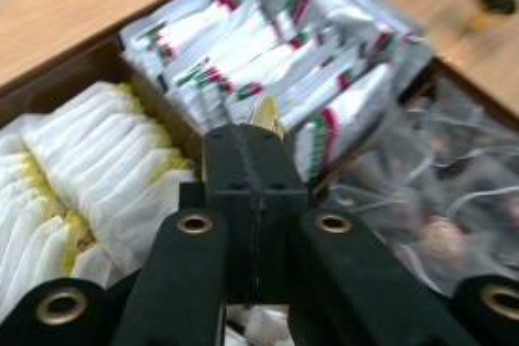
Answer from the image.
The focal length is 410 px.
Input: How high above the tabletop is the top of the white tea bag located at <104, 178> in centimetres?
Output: 4 cm
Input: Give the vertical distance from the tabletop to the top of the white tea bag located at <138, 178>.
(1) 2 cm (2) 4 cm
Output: (2) 4 cm
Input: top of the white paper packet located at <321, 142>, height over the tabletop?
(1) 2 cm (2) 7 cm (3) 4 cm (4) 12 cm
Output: (2) 7 cm
